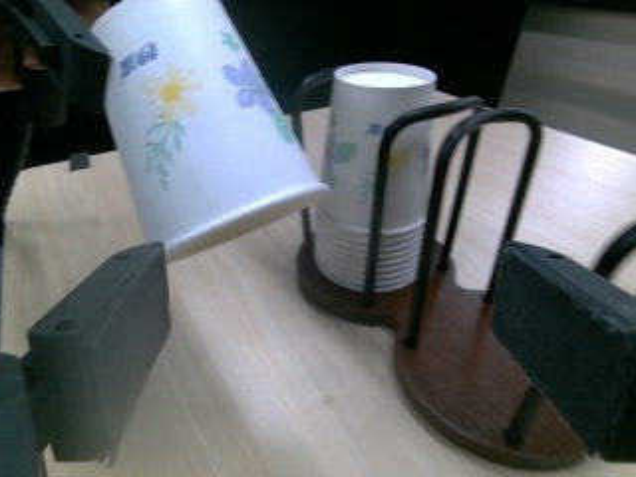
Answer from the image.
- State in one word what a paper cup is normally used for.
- Drinking
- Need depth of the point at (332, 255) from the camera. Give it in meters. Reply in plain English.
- It's 0.268 metres away.
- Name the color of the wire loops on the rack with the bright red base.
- The wire loops are black, but the rack's base is dark brown, not bright red.
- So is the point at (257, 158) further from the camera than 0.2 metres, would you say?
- No
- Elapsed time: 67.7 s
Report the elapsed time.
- 67.7 s
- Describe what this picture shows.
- A white paper cup with a floral print is tilted in the air beside a stack of similar cups in a rack with black wire loops on a light wood-look surface.
